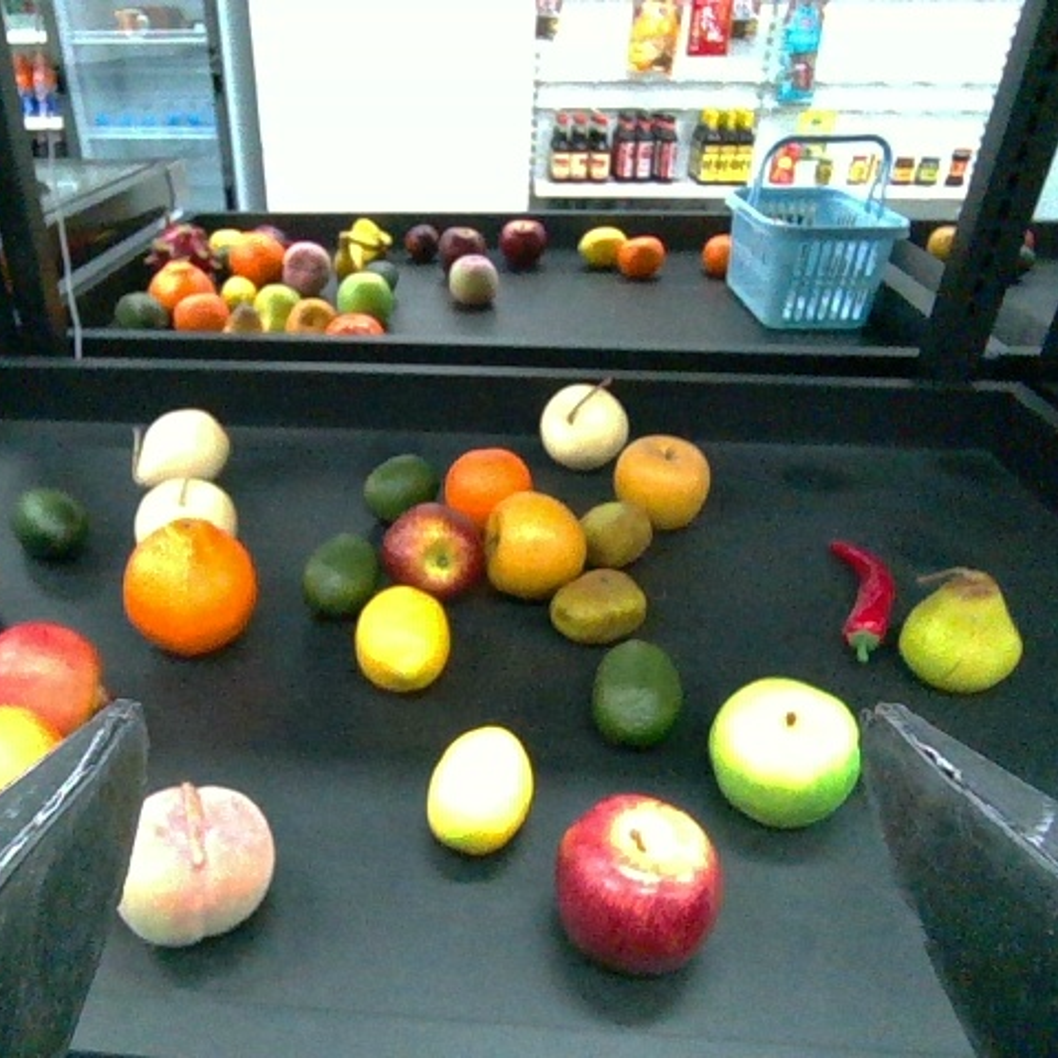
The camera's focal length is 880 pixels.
Which is farther from the spot the photo was taken from, the lemon or the shelf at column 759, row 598?
shelf

Check whether the apple measures more than 13 cm from side to side.
no

Verify: width of the lemon > 3 cm?
yes

Estimate how far from the lens the apple is. [centimetres]
41.9

